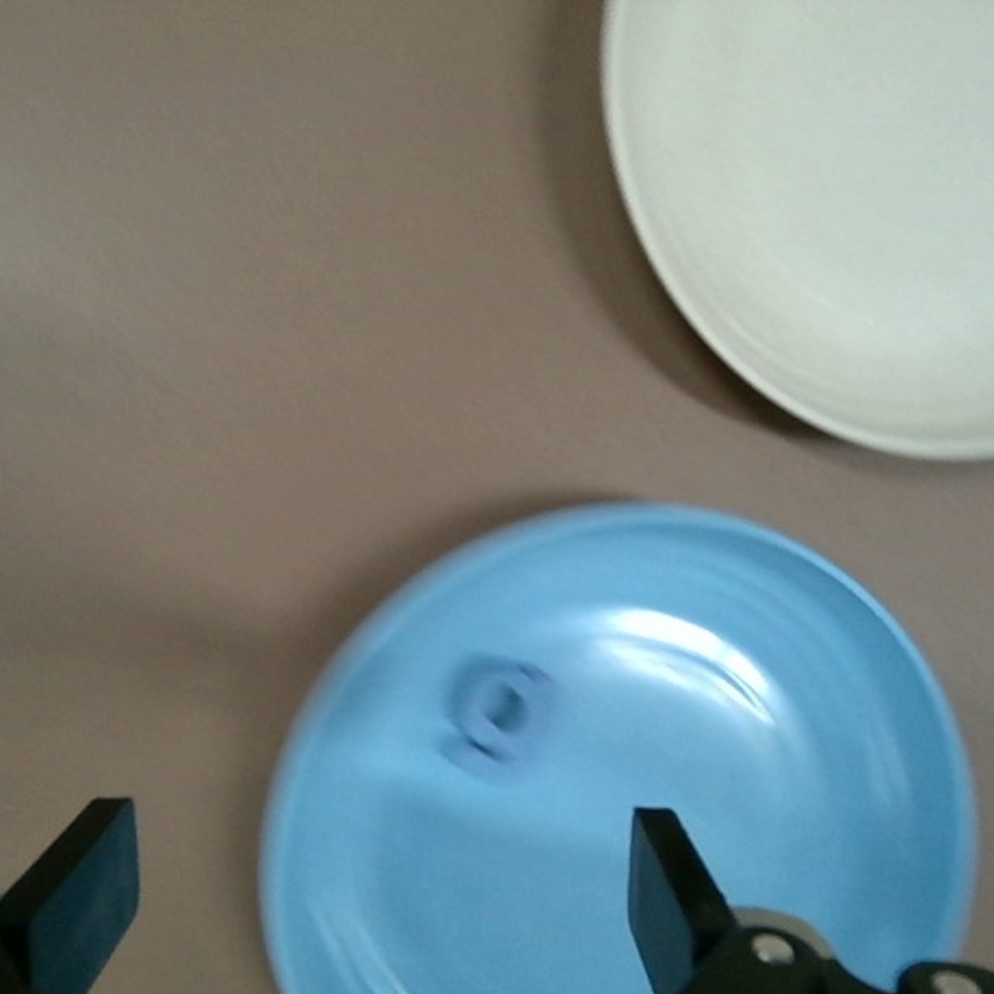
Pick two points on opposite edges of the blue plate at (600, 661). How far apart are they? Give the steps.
Physical size ≈ 18.8 cm
Edges: (267, 827), (946, 711)
Apparent size = √((946 - 267)² + (827 - 711)²) = 689 px
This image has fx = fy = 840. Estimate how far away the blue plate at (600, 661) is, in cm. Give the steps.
Distance from the camera = focal length × physical size / apparent size = 840 × 18.8 / 689 = 22.9 cm
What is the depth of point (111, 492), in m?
0.230
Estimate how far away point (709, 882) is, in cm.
12.2
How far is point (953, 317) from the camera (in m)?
0.249
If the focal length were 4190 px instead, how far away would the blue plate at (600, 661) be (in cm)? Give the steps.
Distance from the camera = focal length × physical size / apparent size = 4190 × 18.8 / 689 = 114.3 cm
